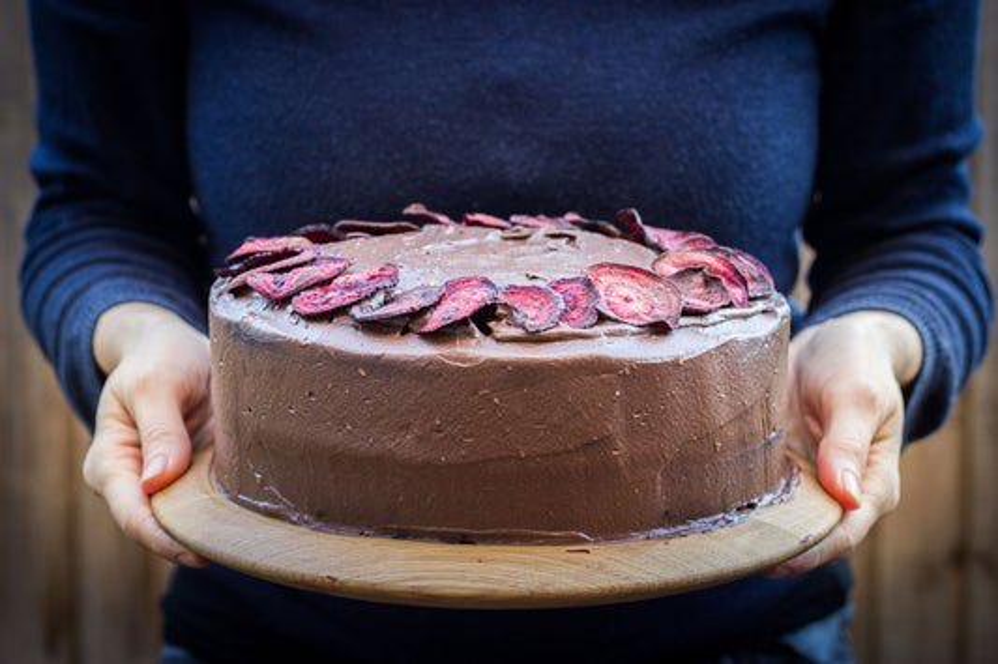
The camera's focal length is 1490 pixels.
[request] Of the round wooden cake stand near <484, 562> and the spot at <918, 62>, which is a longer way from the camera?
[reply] Farther: the spot at <918, 62>
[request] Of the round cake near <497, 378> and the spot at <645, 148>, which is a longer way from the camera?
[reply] Farther: the spot at <645, 148>
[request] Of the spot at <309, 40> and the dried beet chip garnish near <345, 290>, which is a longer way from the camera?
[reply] Farther: the spot at <309, 40>
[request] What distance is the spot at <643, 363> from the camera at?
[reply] 60.2 centimetres from the camera.
